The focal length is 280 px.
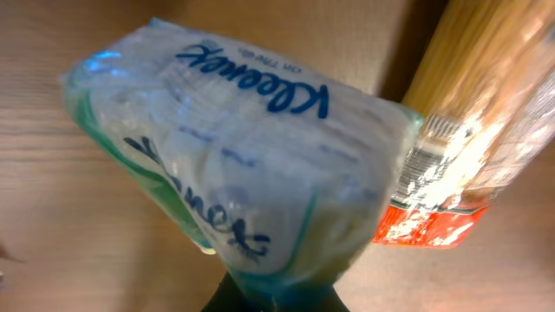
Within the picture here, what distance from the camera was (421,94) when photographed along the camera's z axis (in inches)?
5.41

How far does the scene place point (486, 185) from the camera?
16.0cm

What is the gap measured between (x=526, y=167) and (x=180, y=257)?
28.1 cm

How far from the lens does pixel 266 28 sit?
0.435 ft

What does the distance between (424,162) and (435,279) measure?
0.726ft

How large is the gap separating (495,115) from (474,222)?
8.6 cm

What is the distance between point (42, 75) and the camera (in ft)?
0.460

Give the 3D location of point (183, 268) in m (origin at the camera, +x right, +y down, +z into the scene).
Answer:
(-0.084, 0.104, 0.256)

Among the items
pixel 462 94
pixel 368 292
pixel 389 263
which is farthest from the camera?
pixel 368 292

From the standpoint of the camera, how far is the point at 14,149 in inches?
6.52

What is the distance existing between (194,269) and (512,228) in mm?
290

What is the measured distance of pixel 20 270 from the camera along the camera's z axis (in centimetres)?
24.3

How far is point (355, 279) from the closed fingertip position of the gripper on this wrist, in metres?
0.231

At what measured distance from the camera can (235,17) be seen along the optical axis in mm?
129

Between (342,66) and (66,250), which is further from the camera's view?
(66,250)

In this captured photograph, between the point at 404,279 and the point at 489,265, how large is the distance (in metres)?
0.088

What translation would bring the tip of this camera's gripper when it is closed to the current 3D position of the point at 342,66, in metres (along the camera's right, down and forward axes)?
(0.035, -0.081, 0.052)

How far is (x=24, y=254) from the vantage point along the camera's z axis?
8.99 inches

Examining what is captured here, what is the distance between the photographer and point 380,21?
0.134 metres

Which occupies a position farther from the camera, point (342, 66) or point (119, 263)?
point (119, 263)

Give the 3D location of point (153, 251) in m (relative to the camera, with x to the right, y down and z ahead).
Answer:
(-0.103, 0.082, 0.237)

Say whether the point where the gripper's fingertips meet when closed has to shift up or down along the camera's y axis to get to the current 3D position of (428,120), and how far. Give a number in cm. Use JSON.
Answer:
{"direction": "up", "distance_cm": 5.2}

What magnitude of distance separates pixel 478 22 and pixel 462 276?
292 millimetres

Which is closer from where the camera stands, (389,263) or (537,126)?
(537,126)

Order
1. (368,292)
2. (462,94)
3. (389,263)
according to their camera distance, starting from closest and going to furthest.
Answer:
(462,94) → (389,263) → (368,292)

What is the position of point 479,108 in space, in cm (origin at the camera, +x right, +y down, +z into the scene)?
(9.4, -2.1, 12.8)

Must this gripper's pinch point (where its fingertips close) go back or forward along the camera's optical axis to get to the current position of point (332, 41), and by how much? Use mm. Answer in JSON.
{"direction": "forward", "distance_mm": 44}
